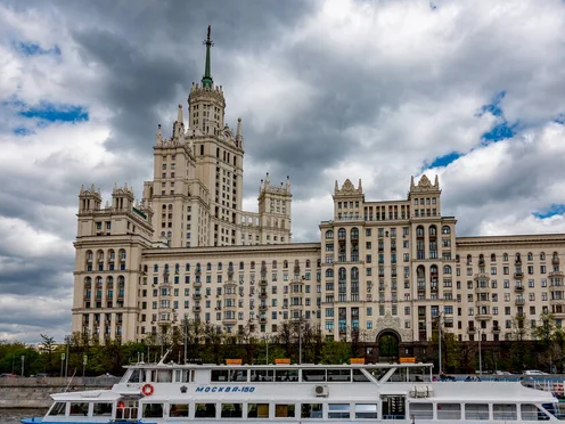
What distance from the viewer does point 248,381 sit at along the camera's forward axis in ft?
173

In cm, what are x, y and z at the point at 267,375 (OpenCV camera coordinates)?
(-118, 1255, 5292)

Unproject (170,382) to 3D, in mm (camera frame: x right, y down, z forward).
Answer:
(-8652, 13151, 53237)

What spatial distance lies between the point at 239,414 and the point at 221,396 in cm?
193

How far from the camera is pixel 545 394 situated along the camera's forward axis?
49379 millimetres

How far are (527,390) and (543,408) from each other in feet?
5.43

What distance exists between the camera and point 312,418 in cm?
5014

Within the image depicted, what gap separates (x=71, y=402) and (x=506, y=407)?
32310 mm

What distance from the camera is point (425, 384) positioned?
166 feet

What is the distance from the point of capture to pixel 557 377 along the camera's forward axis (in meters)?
73.3

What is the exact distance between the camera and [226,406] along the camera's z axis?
168 ft

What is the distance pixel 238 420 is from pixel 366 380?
993cm

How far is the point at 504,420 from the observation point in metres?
48.7

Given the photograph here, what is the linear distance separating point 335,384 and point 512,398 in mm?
12588

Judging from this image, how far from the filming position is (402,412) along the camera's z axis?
49793mm

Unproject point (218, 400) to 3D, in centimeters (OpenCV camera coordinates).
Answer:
(-477, 1398, 5113)

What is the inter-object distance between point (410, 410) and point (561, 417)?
10545mm

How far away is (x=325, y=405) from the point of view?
50.2 metres
